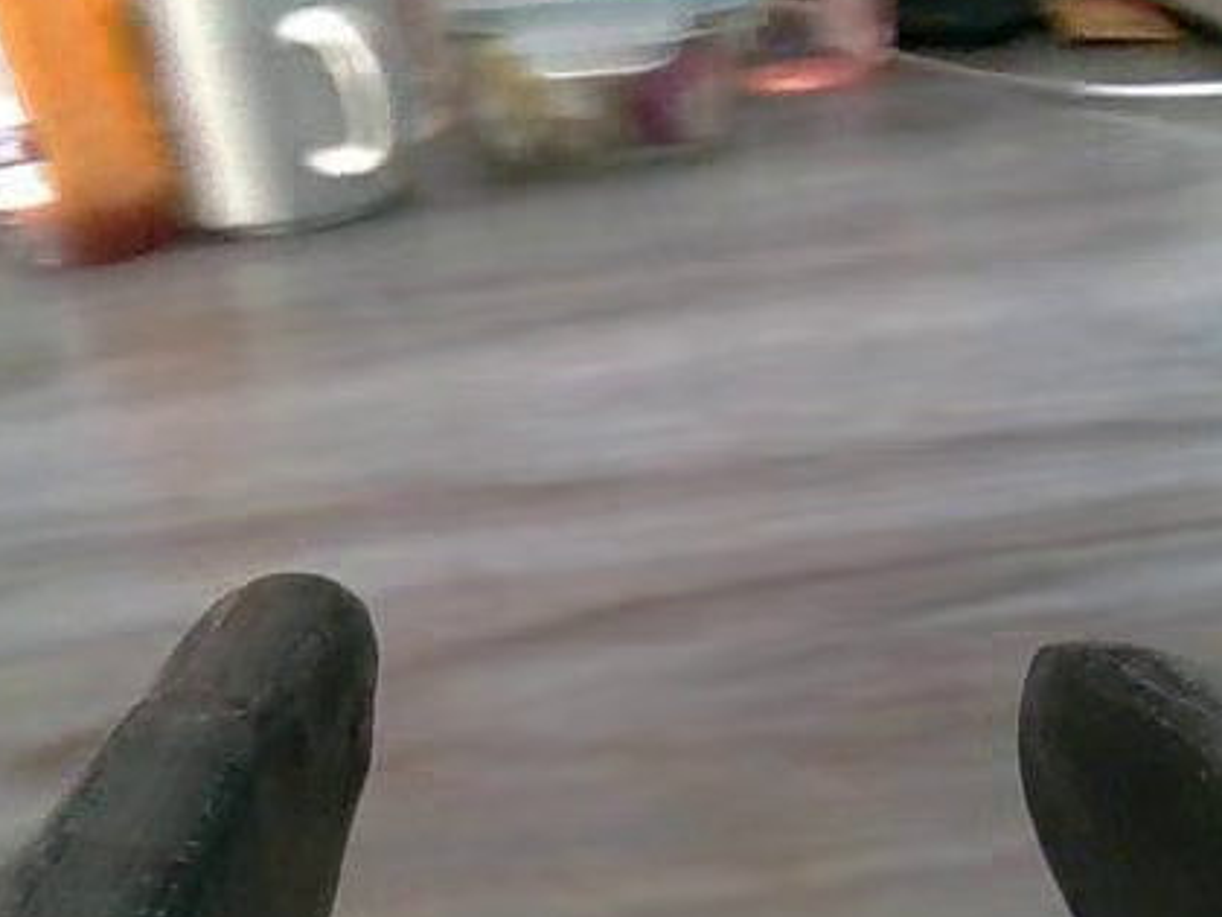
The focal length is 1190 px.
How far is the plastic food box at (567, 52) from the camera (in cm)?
42.1
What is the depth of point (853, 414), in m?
0.256
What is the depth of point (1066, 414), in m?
0.248
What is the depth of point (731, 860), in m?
0.156
